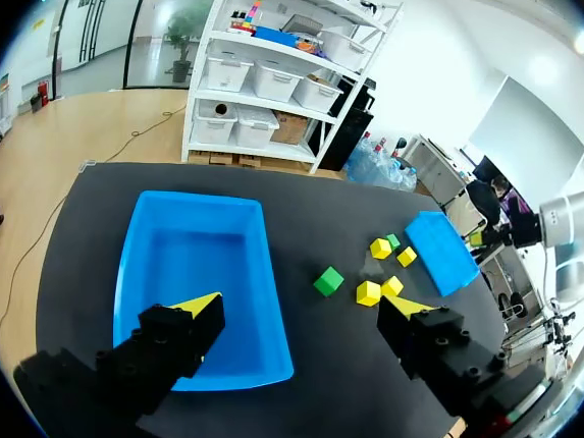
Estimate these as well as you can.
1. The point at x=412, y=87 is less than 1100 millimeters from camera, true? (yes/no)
No.
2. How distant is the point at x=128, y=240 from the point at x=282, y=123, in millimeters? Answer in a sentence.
distance from the point at x=282, y=123 to the point at x=128, y=240 is roughly 1587 millimeters
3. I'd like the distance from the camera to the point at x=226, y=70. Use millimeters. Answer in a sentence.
From the look of it, the point at x=226, y=70 is 1046 millimeters from the camera.
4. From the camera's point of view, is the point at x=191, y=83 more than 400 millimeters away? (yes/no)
Yes.
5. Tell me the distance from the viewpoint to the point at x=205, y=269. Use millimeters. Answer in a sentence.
From where the picture was taken, the point at x=205, y=269 is about 272 millimeters away.
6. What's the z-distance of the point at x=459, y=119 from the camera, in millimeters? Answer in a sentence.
The picture puts the point at x=459, y=119 at a depth of 2126 millimeters.
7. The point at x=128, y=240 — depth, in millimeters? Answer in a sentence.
From the lens, the point at x=128, y=240 is about 184 millimeters away.
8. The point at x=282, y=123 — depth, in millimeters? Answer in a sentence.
The estimated depth of the point at x=282, y=123 from the camera is 1568 millimeters.
